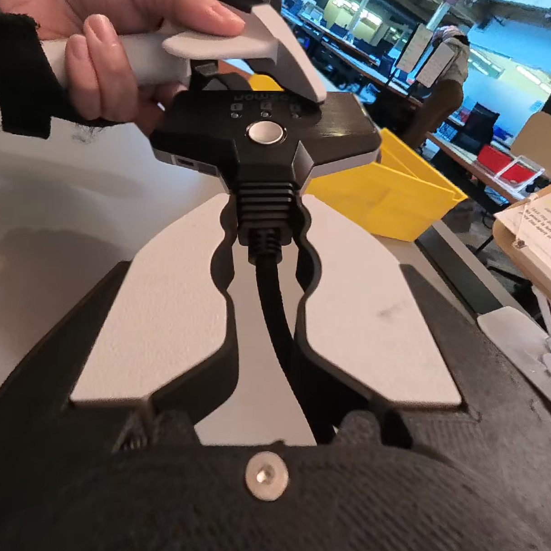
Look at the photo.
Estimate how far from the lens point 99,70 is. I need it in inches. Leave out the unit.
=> 6
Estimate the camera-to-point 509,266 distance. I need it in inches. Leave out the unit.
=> 129
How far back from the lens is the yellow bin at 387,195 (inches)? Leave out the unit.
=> 18
